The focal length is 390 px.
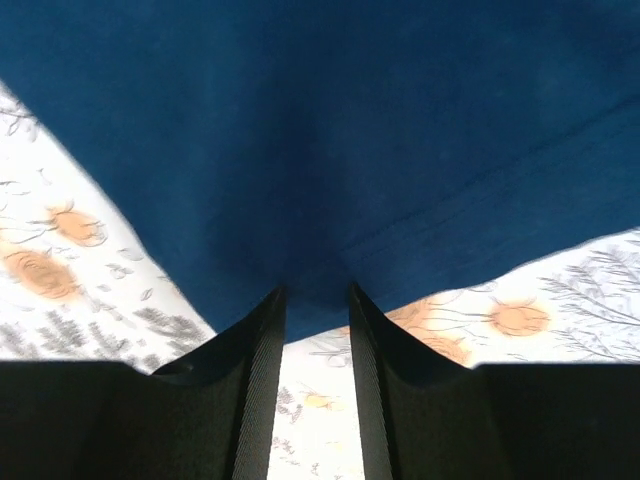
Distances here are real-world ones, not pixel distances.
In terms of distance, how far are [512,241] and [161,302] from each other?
0.140 metres

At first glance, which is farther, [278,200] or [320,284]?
[320,284]

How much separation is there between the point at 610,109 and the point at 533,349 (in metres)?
0.097

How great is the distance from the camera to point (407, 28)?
3.70 inches

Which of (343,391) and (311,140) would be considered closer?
(311,140)

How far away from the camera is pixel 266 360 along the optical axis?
9.5 cm

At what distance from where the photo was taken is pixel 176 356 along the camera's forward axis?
0.192 m

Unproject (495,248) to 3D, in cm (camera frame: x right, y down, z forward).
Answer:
(5.8, 0.1, 13.0)

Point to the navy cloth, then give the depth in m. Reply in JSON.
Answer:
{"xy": [330, 120], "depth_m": 0.110}

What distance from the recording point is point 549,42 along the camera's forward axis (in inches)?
3.64

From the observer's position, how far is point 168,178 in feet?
0.423

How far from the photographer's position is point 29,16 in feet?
0.338

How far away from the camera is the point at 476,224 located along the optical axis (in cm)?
12.5

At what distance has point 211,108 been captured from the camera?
0.367 feet

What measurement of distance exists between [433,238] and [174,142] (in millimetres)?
88

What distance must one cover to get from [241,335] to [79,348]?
0.486ft

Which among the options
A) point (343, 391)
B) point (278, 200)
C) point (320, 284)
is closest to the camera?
point (278, 200)

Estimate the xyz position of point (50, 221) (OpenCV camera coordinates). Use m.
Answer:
(-0.103, -0.009, 0.148)
